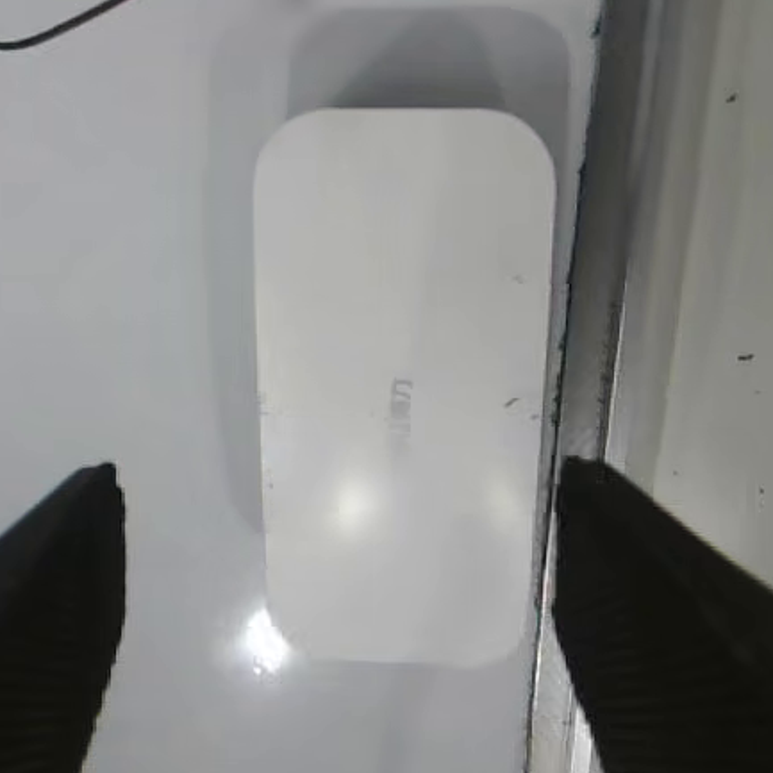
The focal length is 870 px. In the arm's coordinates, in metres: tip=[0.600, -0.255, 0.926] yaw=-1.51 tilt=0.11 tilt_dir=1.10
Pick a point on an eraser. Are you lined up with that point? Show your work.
Eraser: pixel (406, 379)
Spot straight below the gripper: (361, 334)
Offset right in the picture: about 0.009 m
Offset up in the picture: about -0.011 m
Picture right, in the arm's axes = (cos(yaw), sin(yaw)) = (cos(-1.51), sin(-1.51)) = (0.061, -0.998)
Picture up, in the arm's axes = (-sin(yaw), cos(yaw)) = (0.998, 0.061)
Move = offset right * picture right + offset up * picture up = 0.009 * (0.061, -0.998) + (-0.011) * (0.998, 0.061) = (-0.010, -0.010) m
New position = tip + move = (0.600, -0.255) + (-0.010, -0.010) = (0.590, -0.265) m
Distance to move = sqrt((-0.010)^2 + (-0.010)^2) = 0.014 m
Lined up (within 0.02 m)? 0.014 < 0.02, so yes
